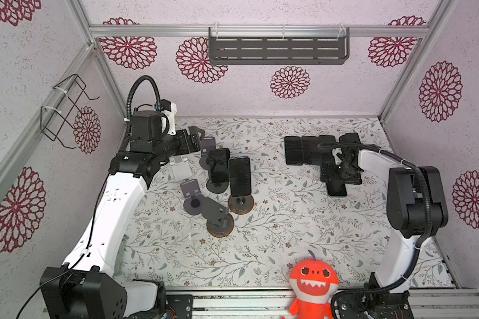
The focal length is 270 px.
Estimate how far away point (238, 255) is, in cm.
85.3
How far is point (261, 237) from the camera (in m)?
0.890
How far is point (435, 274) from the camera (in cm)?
82.0
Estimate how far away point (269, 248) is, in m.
0.868
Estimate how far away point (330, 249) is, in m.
0.868
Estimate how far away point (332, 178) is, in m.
0.916
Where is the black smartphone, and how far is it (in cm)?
(294, 154), 110.2 cm
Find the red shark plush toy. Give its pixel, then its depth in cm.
(312, 279), 73.1 cm
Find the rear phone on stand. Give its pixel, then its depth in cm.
(219, 159), 106.9 cm
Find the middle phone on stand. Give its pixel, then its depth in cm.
(241, 176), 87.8 cm
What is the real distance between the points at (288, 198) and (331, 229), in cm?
17.6
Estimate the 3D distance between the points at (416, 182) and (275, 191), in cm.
50.1
